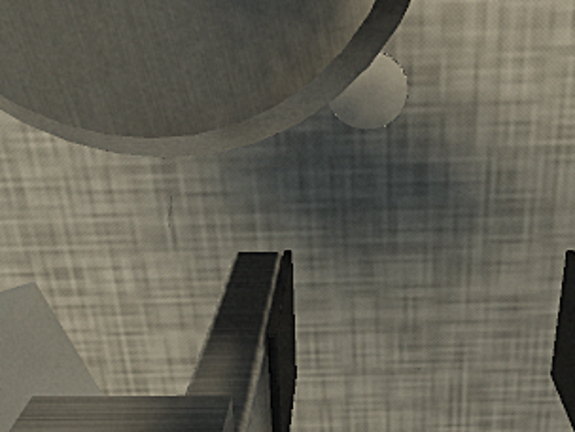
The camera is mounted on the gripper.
depth from camera for pixel (320,133)
[centimetres] Digits only. -> 20.3
which is deeper the coin at (373,95) or pixel (199,237) -> pixel (199,237)
Need to know the nearer one: pixel (199,425) or pixel (89,173). -> pixel (199,425)
I'd like the distance from the camera to pixel (449,307). [centimetres] Digits only. -> 22.7
What's the z-distance of pixel (526,340) from the camera? [centimetres] Digits only. -> 23.0
